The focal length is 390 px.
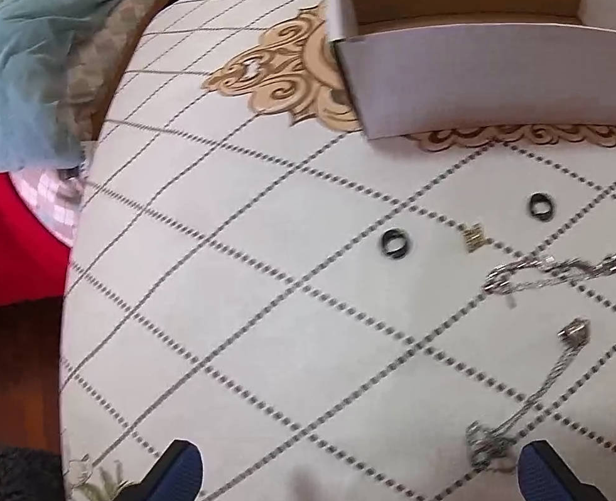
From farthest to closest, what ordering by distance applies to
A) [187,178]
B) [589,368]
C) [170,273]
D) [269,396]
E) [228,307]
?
[187,178], [170,273], [228,307], [269,396], [589,368]

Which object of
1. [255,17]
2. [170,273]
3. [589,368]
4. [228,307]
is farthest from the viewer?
[255,17]

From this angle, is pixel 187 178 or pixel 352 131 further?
pixel 187 178

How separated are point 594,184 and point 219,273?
19.9cm

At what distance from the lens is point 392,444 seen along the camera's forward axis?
0.460 feet

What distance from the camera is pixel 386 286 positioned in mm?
167

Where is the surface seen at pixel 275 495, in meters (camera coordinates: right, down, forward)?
(-0.018, 0.107, 0.146)

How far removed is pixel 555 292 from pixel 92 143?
0.474m

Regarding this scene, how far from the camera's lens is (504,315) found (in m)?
0.146

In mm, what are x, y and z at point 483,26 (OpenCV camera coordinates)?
(64, -93, 123)

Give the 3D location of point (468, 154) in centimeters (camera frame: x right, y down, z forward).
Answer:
(7.9, -5.1, 18.1)

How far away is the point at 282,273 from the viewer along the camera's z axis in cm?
18.6

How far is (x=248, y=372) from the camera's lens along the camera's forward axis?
6.79 inches

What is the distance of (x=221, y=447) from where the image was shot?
16.2 centimetres

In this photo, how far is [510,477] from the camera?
0.119m

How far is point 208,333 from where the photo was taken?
187 mm

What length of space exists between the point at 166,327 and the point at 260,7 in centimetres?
28.3

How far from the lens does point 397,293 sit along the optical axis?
0.165 metres

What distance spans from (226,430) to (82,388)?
113 millimetres

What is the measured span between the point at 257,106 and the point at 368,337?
165 millimetres

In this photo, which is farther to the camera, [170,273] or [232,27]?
[232,27]

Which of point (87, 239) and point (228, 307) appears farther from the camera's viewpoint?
point (87, 239)

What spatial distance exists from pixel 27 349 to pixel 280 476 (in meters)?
1.091
